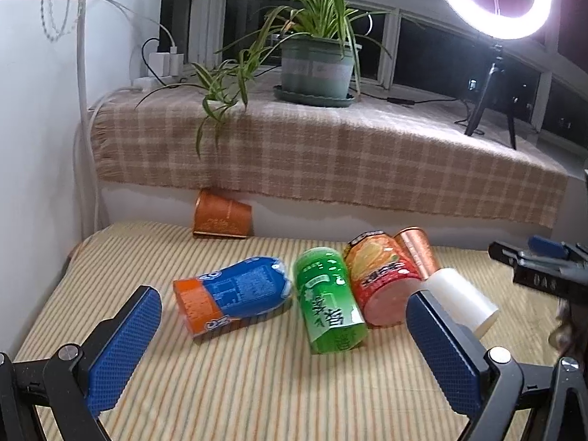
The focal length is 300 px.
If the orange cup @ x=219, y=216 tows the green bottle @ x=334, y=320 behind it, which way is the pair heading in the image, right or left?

left

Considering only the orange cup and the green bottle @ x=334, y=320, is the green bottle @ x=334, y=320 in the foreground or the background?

the foreground

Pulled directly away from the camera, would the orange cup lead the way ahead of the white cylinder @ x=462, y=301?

yes

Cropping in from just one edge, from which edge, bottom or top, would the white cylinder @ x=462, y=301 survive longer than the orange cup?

top

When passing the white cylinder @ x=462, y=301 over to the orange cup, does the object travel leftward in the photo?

yes

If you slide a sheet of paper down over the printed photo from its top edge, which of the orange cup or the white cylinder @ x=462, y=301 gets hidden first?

the orange cup

